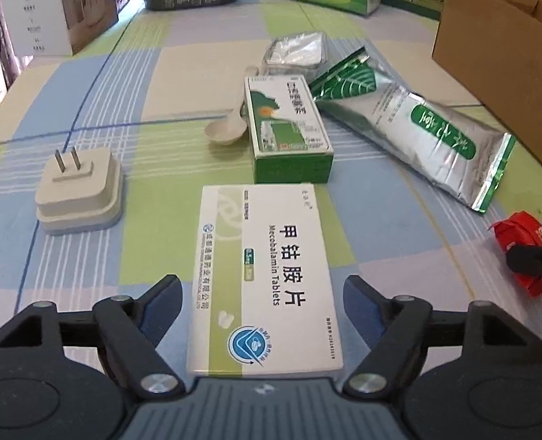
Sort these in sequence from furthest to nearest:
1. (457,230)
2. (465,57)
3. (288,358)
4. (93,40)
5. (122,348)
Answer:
(93,40)
(465,57)
(457,230)
(288,358)
(122,348)

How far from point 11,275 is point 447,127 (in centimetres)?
34.2

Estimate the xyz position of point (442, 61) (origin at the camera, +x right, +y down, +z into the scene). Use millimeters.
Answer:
(231, -209, 404)

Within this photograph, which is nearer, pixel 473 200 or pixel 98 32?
pixel 473 200

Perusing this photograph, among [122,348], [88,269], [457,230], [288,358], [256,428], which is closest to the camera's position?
[256,428]

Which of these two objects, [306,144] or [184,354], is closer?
[184,354]

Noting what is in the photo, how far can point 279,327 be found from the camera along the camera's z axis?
13.5cm

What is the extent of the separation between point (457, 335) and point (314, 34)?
13.45 inches

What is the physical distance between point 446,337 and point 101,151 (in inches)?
9.54

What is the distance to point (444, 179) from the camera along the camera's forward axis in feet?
0.831

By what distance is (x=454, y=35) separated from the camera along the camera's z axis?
36.1cm

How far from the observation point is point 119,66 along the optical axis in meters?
0.375

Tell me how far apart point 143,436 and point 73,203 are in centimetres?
20.0

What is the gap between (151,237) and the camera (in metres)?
0.224

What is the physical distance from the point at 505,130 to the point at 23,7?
25.02 inches

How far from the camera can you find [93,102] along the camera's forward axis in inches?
12.84

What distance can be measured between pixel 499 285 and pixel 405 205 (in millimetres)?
92

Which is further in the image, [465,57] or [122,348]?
[465,57]

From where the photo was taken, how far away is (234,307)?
0.141 metres

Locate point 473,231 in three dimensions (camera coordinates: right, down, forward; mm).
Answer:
(150, 11, 235)

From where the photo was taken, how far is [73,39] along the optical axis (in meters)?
0.385

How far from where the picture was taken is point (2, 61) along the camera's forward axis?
3.432 ft

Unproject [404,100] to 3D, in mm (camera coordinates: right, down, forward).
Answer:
(110, -96, 265)
